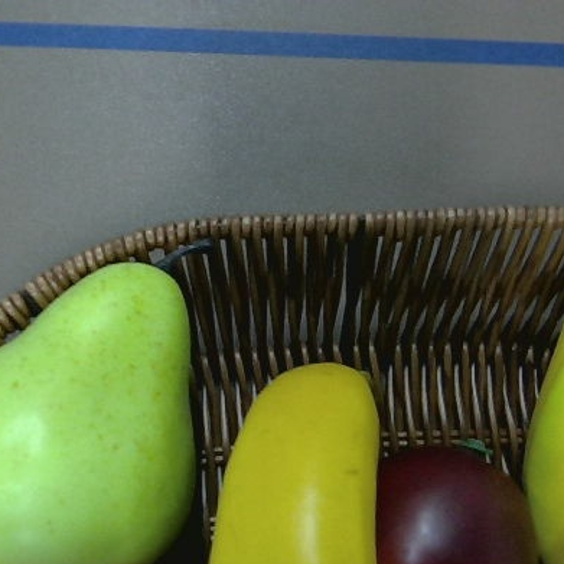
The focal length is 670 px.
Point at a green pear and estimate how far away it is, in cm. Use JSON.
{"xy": [48, 472], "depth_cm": 15.1}
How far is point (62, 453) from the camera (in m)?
0.153
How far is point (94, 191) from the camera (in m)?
0.247
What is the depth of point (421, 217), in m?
0.203
